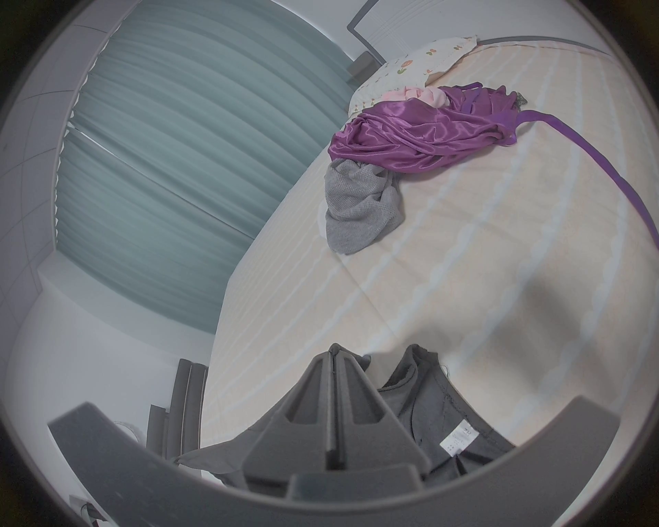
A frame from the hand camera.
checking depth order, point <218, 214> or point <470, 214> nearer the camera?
Point <470, 214>
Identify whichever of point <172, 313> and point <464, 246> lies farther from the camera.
Point <172, 313>
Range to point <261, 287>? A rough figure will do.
About 610 mm
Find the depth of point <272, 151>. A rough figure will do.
About 1203 mm
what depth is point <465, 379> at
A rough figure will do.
About 116 mm
